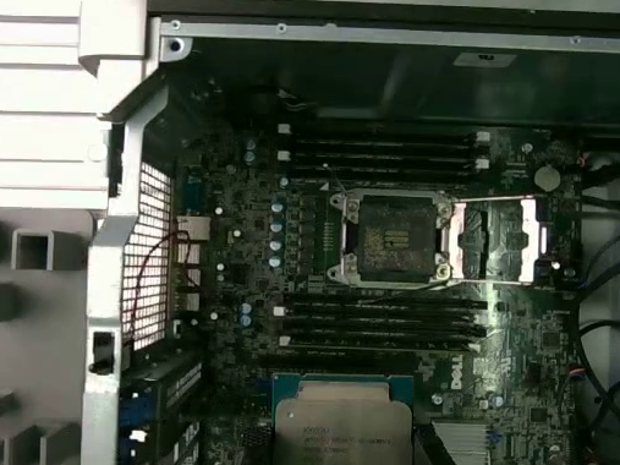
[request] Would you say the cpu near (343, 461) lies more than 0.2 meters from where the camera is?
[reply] No
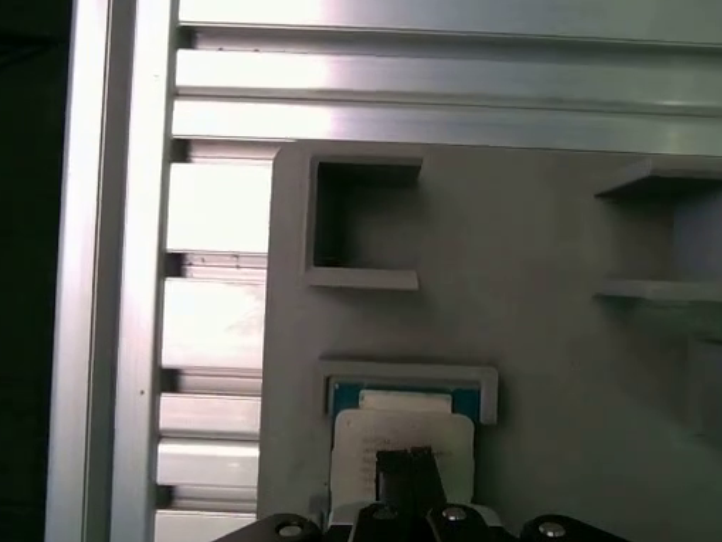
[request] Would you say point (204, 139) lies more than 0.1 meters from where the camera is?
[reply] Yes
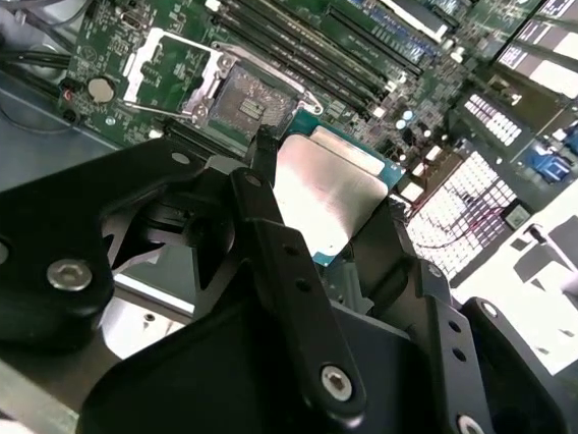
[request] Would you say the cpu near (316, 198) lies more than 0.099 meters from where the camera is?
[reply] Yes
